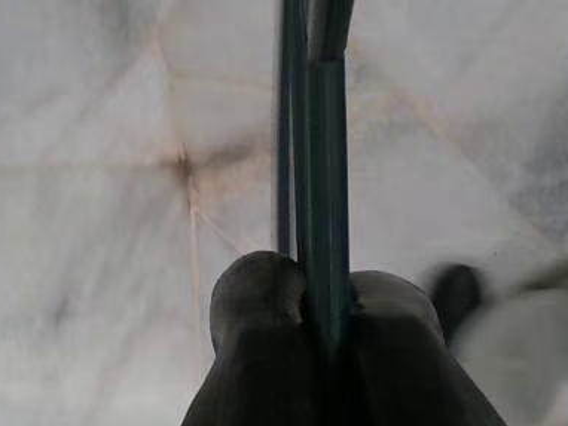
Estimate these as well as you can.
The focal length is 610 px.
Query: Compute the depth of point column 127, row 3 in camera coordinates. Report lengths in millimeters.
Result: Estimated at 670 mm.
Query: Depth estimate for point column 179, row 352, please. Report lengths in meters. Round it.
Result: Estimated at 0.66 m.
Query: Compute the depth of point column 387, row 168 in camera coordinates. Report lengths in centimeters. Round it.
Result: 64 cm, roughly.
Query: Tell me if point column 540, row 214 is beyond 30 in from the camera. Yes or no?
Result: no
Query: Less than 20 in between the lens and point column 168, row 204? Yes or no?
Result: no
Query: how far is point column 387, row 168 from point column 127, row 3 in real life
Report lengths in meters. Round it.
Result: approx 0.33 m
